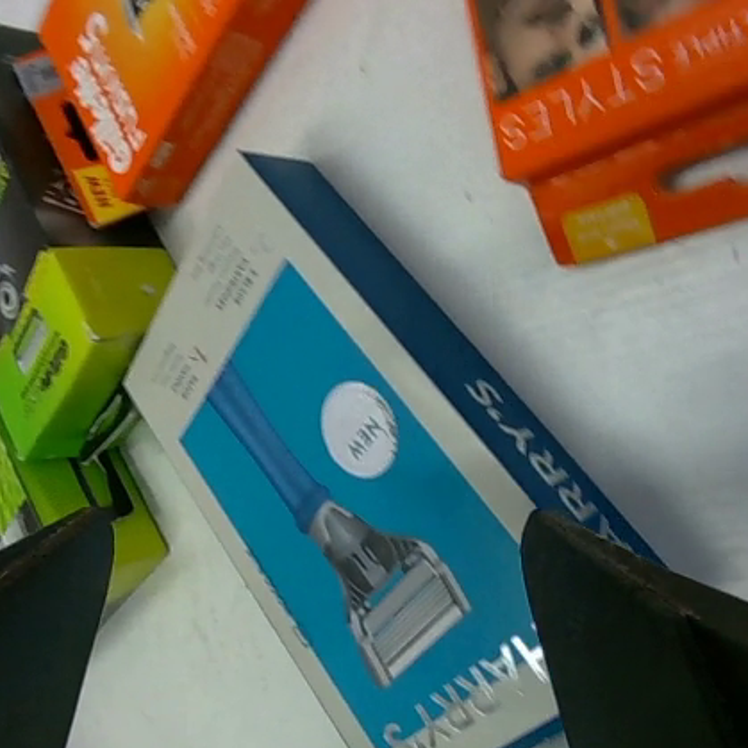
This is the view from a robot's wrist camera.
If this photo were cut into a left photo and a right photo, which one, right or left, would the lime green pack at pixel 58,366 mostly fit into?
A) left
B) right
A
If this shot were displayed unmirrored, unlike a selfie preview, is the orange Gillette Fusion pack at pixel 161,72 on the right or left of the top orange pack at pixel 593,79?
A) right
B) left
B
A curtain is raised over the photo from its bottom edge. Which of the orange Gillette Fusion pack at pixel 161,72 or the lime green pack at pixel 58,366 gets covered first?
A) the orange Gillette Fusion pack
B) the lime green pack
B
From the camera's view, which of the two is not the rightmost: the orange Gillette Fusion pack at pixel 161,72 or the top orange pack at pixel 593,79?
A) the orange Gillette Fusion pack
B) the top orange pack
A
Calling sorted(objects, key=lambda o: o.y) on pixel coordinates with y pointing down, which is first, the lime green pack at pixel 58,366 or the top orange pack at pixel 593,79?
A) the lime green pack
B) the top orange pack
B
